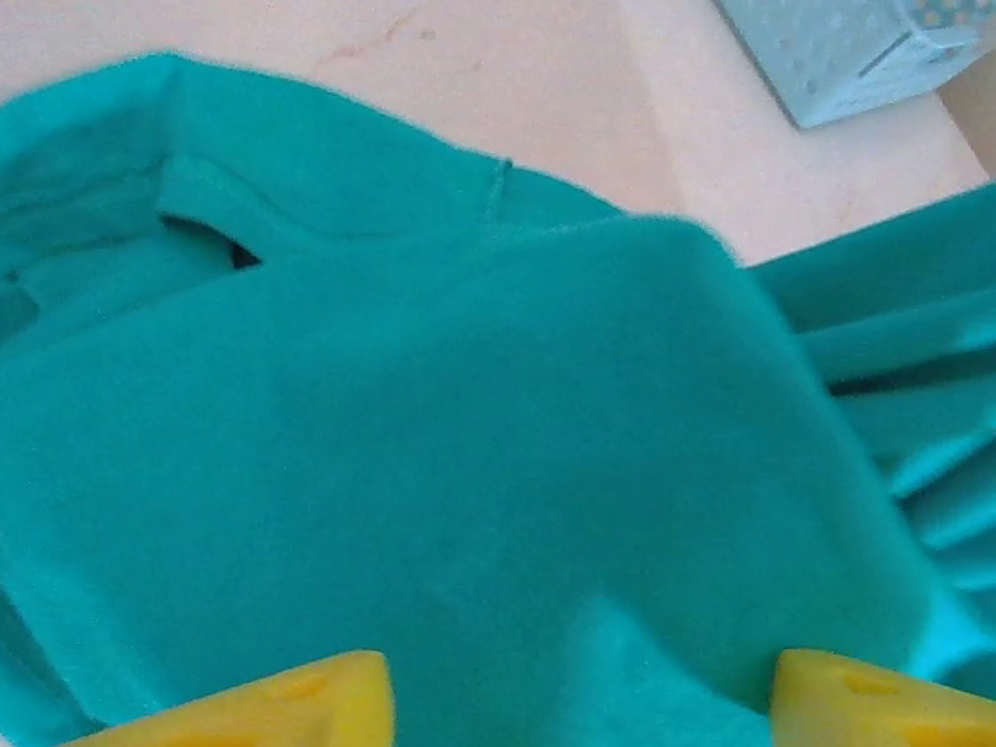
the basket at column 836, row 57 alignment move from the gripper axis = 0.14 m right; 0.09 m up.
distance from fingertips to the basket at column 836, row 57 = 0.40 m.
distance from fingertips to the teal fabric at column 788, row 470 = 0.04 m.
